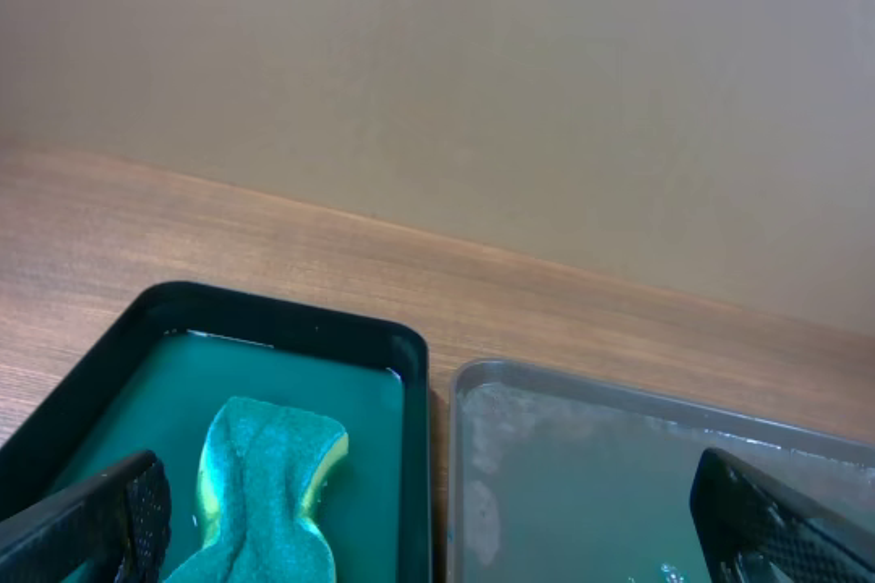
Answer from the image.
To line up with the green sponge, the gripper must shift left.
The axial distance from the jaws to the green sponge is 132 mm.
